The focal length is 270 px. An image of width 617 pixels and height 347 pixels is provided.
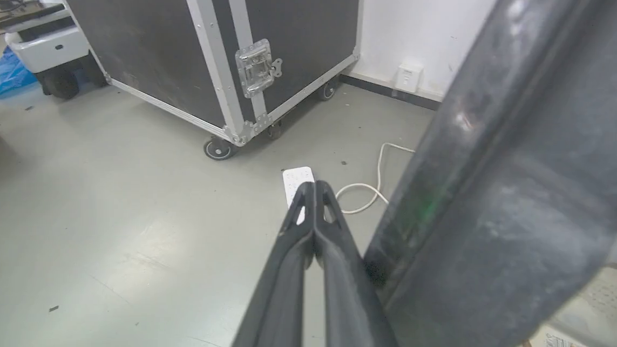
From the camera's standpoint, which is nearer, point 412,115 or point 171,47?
point 171,47

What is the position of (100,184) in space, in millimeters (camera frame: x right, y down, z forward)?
(-737, 40, 937)

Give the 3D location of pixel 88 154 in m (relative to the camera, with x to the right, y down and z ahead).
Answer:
(-0.900, -0.080, 1.079)

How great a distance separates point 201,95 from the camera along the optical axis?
73.7 cm

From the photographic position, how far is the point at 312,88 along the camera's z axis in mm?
988

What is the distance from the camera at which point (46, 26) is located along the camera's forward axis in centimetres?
130.1

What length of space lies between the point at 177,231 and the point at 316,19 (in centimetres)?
77.8

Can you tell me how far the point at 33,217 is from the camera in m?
0.85

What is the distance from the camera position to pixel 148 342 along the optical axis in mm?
556

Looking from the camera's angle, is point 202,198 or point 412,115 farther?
point 412,115

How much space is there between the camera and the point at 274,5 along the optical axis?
680 mm

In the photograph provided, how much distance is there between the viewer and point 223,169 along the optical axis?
943 millimetres

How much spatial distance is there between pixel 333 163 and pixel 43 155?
1222 mm

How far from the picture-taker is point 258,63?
716 millimetres

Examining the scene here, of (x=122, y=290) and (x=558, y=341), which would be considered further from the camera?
(x=122, y=290)

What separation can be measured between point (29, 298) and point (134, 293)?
287mm

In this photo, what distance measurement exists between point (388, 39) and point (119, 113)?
1317 millimetres

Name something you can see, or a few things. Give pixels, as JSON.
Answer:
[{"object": "white power strip", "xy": [297, 179]}, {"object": "looped cable", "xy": [368, 193]}]
